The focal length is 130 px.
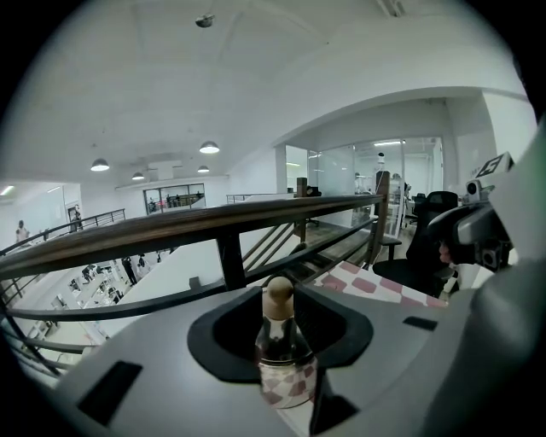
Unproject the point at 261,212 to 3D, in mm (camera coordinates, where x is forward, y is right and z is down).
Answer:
(353, -37, -24)

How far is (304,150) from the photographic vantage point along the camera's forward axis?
385.0 cm

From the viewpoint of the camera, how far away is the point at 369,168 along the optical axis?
2.872 m

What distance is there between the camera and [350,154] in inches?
124.47

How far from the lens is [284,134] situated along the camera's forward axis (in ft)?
7.358

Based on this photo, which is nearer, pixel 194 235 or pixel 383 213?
pixel 194 235

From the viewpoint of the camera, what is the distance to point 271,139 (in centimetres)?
257.1

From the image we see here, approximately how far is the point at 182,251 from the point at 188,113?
11.218ft

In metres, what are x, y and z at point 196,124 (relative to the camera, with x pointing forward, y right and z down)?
(2.859, -2.252, -2.790)

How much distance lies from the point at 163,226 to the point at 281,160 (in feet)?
10.767

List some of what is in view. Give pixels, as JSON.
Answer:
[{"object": "kettle", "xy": [285, 372]}]

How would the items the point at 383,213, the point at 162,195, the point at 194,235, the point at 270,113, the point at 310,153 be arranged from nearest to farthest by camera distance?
the point at 194,235
the point at 383,213
the point at 270,113
the point at 310,153
the point at 162,195

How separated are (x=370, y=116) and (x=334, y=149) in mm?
2009

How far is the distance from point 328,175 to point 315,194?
0.930m

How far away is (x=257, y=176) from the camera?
12.522 ft

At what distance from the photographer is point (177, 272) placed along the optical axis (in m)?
1.418

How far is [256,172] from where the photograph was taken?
3.821 metres

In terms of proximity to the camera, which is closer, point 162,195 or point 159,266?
point 159,266
